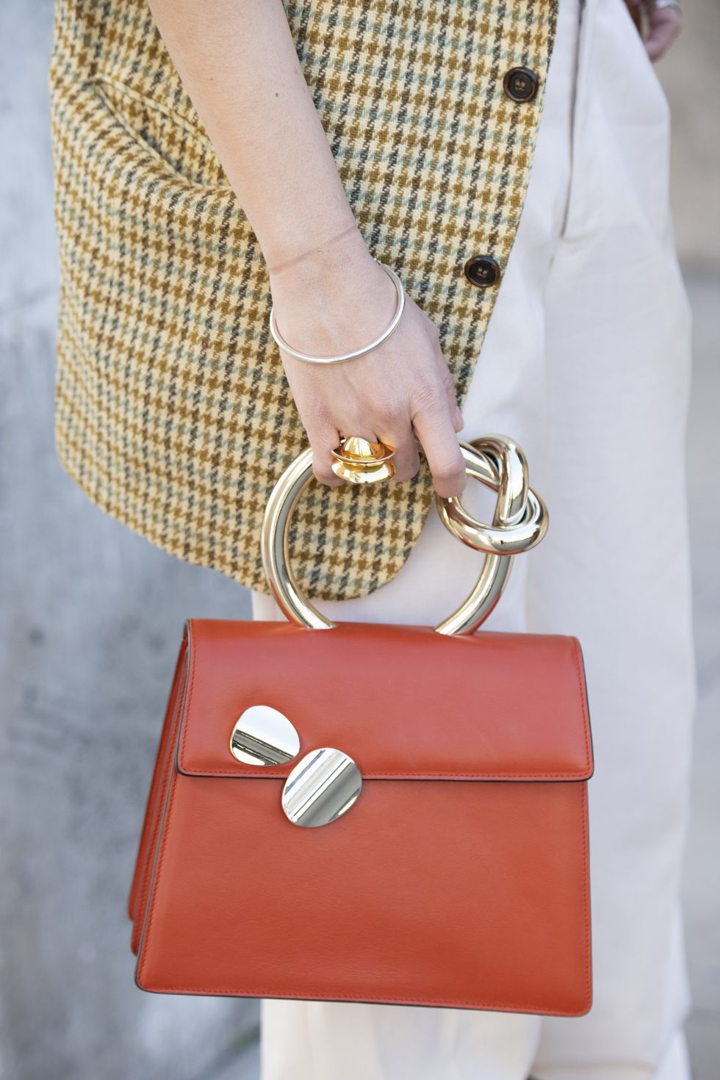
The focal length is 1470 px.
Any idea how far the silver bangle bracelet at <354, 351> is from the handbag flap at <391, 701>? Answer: The silver bangle bracelet at <354, 351> and the handbag flap at <391, 701> are 18.3 centimetres apart.
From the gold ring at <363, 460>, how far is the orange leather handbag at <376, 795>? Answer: Measured in 3D, the distance from the gold ring at <363, 460> to the orange leather handbag at <376, 795> is 17.5 centimetres.
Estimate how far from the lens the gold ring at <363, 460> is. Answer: The distance from the camera to the gold ring at <363, 460> is 74.1 centimetres.
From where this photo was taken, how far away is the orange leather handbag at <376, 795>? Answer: The camera is separated from the orange leather handbag at <376, 795> by 76.4 centimetres.
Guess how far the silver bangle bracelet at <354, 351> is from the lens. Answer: The silver bangle bracelet at <354, 351> has a depth from the camera of 72.2 centimetres.
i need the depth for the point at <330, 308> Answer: From where the picture was taken, the point at <330, 308> is about 72.3 centimetres away.
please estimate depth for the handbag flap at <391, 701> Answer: The distance between the lens and the handbag flap at <391, 701> is 76.4 centimetres.
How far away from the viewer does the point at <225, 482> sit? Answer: The depth of the point at <225, 482> is 81.8 centimetres.
